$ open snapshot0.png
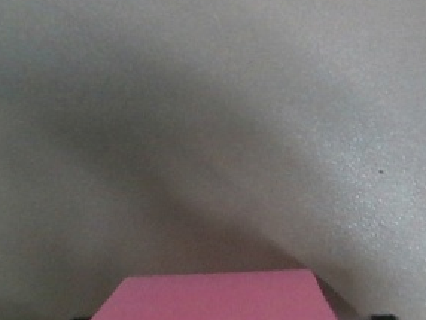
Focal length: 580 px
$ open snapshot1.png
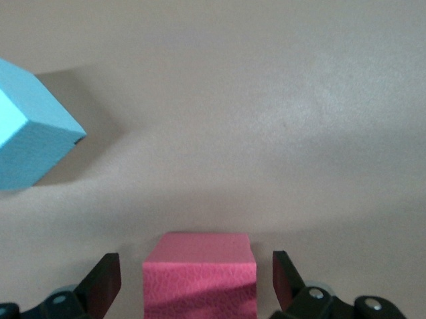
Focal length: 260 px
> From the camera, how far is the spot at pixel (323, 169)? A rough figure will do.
7 in.
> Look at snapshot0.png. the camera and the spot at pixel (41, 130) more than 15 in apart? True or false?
False.
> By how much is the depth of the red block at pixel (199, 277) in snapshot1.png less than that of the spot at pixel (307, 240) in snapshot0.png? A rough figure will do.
2 in.
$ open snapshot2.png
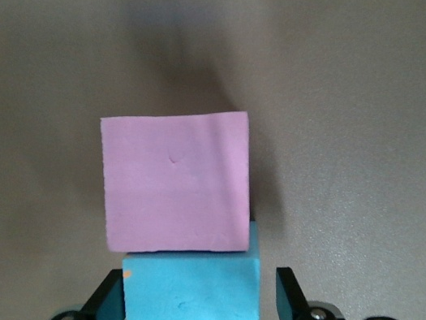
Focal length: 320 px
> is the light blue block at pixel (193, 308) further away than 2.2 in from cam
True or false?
True.
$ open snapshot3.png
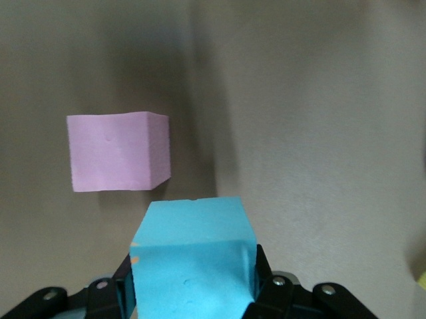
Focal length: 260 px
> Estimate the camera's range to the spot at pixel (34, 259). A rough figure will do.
11 in.
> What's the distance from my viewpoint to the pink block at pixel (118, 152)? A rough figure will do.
7 in.
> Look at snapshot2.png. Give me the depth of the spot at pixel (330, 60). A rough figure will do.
7 in.
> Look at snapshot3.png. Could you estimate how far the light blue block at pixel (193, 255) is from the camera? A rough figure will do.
5 in.
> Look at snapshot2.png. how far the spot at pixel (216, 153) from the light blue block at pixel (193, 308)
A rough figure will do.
3 in.
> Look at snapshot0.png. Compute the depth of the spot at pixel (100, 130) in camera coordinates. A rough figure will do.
7 in.
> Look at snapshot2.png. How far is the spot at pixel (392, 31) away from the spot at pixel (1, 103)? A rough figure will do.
9 in.
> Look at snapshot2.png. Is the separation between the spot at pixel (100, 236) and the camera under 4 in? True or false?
False.
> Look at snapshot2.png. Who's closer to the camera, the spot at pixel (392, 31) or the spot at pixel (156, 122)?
The spot at pixel (156, 122).
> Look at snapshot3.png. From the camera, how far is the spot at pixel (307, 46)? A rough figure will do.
9 in.
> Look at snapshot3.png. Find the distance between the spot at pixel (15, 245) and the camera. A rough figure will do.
11 in.
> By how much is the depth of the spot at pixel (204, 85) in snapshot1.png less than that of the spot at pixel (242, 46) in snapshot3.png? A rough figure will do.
2 in.
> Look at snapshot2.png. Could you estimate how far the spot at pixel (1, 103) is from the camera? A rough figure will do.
8 in.
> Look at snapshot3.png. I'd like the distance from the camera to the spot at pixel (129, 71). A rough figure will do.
9 in.
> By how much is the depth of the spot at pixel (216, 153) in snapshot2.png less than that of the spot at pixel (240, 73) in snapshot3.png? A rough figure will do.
4 in.
